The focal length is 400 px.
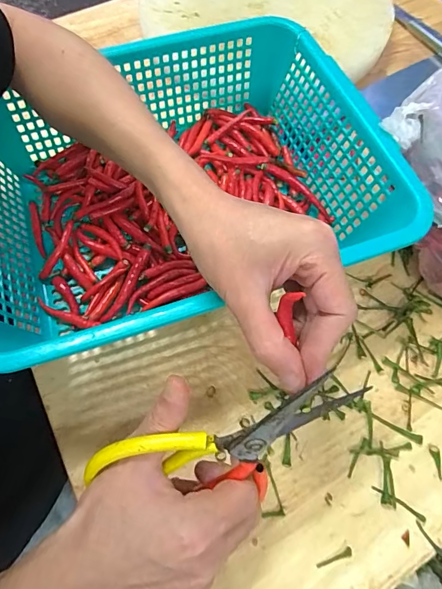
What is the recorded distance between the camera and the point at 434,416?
0.399 metres

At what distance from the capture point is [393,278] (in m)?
0.437

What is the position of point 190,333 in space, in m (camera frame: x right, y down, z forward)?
(-0.032, 0.033, 0.402)

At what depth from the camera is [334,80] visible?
379mm

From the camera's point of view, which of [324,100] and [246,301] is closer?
[246,301]

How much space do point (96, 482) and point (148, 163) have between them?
21.3 cm

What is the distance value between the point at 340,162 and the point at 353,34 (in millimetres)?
252

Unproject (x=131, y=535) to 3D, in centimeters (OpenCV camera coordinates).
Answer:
(-5.5, 13.6, 26.1)

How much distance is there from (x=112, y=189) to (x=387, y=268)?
306mm

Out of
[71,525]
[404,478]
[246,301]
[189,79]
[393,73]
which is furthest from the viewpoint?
[393,73]

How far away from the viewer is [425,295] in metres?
0.434

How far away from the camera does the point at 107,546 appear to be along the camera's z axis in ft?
0.867

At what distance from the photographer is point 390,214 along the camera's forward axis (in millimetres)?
364

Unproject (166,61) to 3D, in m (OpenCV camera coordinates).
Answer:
(-0.062, -0.263, 0.399)

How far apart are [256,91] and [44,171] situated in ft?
0.917

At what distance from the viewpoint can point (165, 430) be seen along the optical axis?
0.876 feet

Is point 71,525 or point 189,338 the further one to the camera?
point 189,338

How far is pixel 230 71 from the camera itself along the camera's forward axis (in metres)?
0.439

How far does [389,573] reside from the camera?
360 millimetres

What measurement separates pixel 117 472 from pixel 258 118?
0.399 meters

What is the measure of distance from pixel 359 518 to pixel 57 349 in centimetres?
27.4

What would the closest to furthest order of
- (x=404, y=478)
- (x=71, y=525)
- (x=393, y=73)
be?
(x=71, y=525) → (x=404, y=478) → (x=393, y=73)

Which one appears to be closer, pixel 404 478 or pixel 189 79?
pixel 404 478
